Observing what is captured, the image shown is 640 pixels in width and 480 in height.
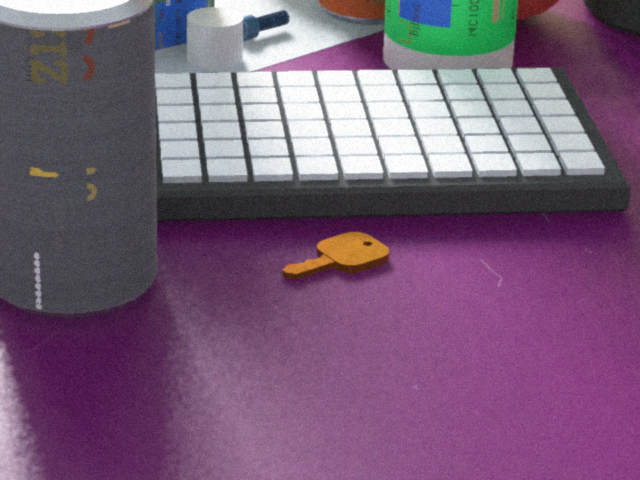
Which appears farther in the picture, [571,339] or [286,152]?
[286,152]

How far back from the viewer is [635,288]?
764 mm

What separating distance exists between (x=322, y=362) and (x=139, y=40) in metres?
0.134

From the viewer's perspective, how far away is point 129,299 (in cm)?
73.5

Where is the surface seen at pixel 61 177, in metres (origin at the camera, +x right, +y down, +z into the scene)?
(-0.093, -0.023, 0.700)

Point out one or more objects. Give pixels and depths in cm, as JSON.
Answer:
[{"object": "cap", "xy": [214, 38], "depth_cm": 94.4}, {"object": "bolt", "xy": [263, 23], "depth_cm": 98.7}]

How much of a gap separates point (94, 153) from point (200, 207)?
0.108m

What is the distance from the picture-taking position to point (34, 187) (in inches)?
27.67

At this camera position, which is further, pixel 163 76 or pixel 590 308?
pixel 163 76

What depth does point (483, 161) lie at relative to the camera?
82.4 cm

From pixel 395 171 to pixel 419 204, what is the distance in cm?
1.7

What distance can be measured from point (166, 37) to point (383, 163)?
191 millimetres

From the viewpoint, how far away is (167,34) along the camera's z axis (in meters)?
0.971

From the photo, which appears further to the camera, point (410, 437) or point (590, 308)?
point (590, 308)

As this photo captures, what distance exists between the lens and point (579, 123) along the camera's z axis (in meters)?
0.863

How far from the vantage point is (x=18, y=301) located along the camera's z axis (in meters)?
0.729

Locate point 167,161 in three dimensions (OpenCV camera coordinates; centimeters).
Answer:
(-6.4, -3.3, 81.5)

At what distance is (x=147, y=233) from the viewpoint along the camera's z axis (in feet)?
2.406
